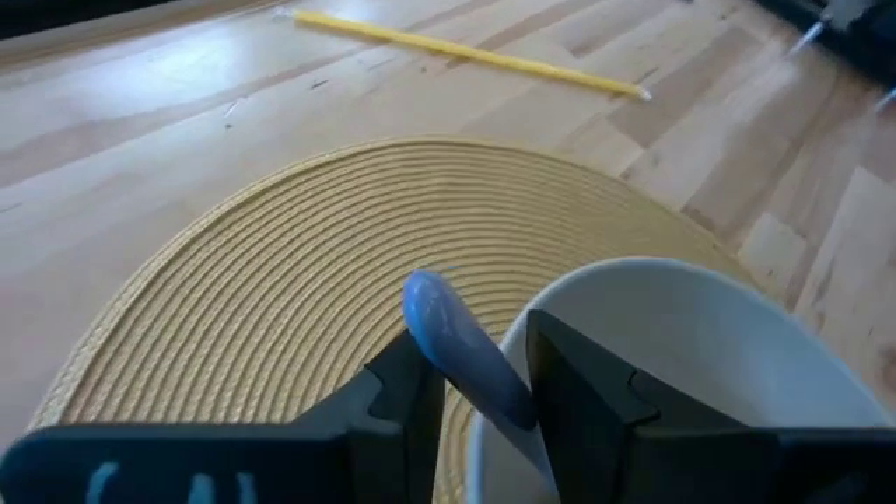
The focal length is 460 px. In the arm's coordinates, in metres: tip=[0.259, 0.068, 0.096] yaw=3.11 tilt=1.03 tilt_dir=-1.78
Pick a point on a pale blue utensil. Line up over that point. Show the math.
Pale blue utensil: pixel (455, 343)
Where the gripper would land: (403, 452)
Offset right in the picture ≈ -0.017 m (as if seen from straight overhead; perspective puts the point's pixel right of the landing spot)
Offset up in the picture ≈ -0.018 m (as if seen from straight overhead; perspective puts the point's pixel above the landing spot)
Picture right, in the arm's axes = (cos(yaw), sin(yaw)) = (cos(3.11), sin(3.11)) = (-1.000, 0.032)
Picture up, in the arm's axes = (-sin(yaw), cos(yaw)) = (-0.032, -1.000)
Move = offset right × picture right + offset up × picture up = -0.017 × (-1.000, 0.032) + (-0.018) × (-0.032, -1.000) = (0.018, 0.017) m
New position = tip + move = (0.259, 0.068) + (0.018, 0.017) = (0.277, 0.085) m
Length of the move = √(0.018² + 0.017²) = 0.025 m
Lined up before moving (within 0.02 m)? 0.025 ≥ 0.02, so no
